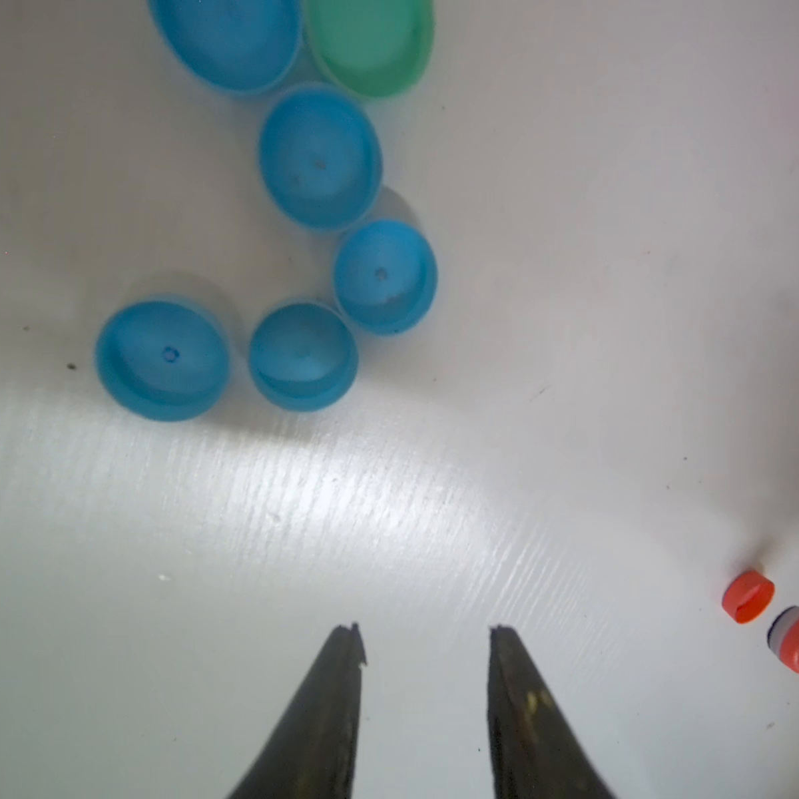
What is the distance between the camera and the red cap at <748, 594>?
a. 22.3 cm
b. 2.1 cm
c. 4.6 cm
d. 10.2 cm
a. 22.3 cm
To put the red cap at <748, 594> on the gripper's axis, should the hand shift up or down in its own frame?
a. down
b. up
a. down
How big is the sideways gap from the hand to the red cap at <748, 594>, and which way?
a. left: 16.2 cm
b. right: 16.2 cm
b. right: 16.2 cm
